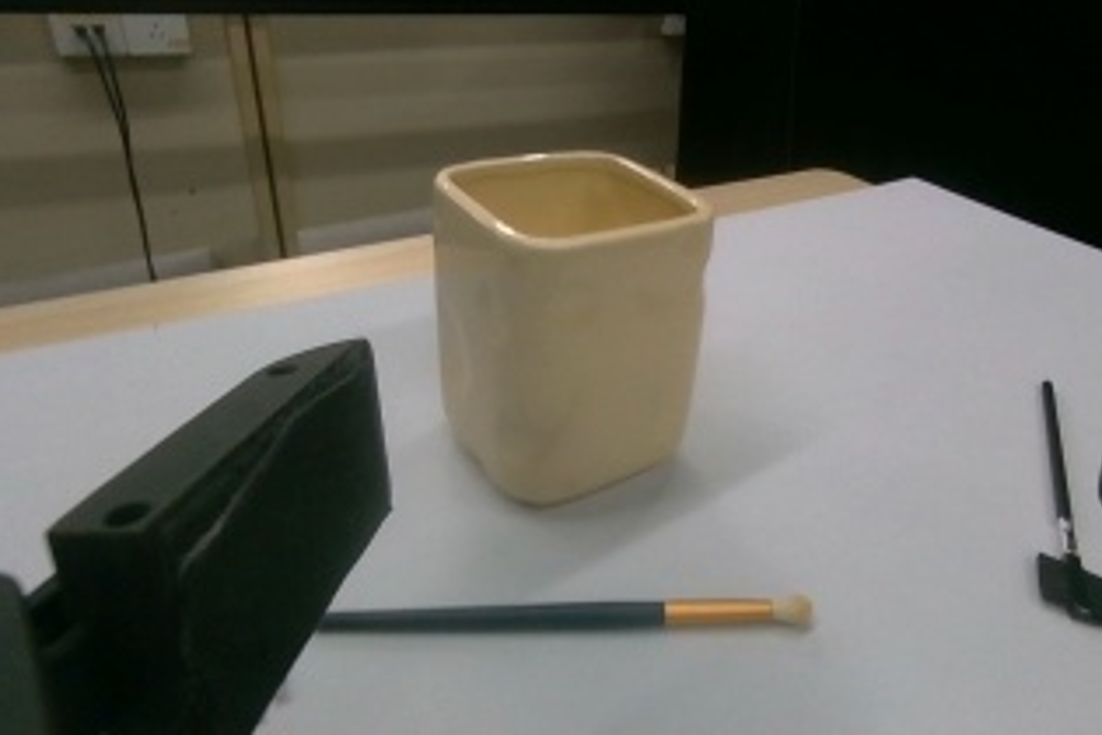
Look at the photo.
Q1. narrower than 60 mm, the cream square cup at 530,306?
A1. No.

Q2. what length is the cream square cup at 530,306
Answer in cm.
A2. I'd put the cream square cup at 530,306 at 13.6 cm.

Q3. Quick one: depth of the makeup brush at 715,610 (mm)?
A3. I'd say 243 mm.

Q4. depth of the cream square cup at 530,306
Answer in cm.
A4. Around 23.5 cm.

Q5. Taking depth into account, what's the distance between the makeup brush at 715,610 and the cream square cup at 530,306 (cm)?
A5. It comes to 11.4 cm.

